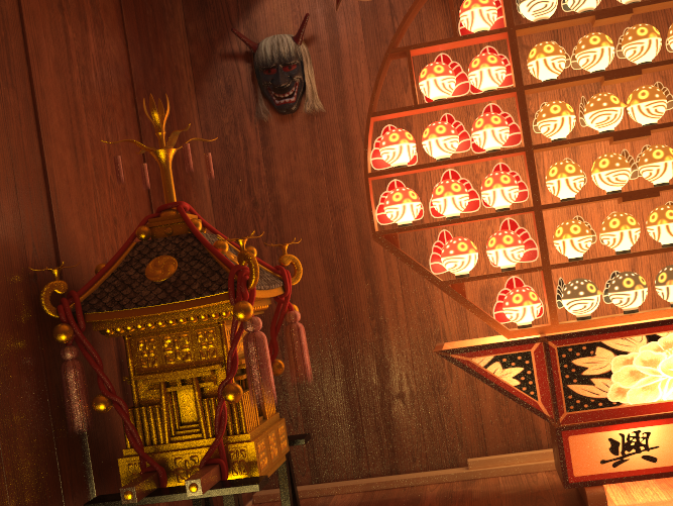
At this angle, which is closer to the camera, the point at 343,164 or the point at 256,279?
the point at 256,279

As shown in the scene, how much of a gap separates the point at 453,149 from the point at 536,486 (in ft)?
4.49

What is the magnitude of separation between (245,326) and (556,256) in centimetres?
201

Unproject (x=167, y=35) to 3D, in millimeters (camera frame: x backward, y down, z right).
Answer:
(-3847, -921, -716)

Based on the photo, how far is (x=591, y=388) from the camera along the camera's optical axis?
3.10 meters

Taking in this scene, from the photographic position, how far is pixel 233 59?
4100mm

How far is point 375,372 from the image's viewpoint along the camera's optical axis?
397cm

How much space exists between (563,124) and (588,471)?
4.07ft

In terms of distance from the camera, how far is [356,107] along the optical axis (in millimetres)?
4009

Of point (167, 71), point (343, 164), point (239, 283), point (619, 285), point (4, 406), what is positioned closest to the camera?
point (4, 406)

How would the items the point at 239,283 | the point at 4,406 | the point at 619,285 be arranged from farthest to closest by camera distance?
the point at 619,285
the point at 239,283
the point at 4,406

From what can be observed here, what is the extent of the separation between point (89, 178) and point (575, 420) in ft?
6.01

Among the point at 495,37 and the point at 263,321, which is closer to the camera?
the point at 495,37

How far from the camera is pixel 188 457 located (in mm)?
2345

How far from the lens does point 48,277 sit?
95.2 inches

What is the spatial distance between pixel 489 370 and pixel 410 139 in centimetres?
90

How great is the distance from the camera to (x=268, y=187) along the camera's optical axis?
13.3ft

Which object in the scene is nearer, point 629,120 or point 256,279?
point 256,279

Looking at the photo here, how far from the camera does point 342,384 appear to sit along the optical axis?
4.00 meters

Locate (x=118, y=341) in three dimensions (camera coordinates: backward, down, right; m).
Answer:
(-2.80, 0.28, -0.69)

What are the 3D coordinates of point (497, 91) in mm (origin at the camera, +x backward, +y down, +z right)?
(-3296, -590, 592)

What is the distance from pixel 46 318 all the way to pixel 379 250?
1886mm

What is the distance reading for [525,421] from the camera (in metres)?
3.87
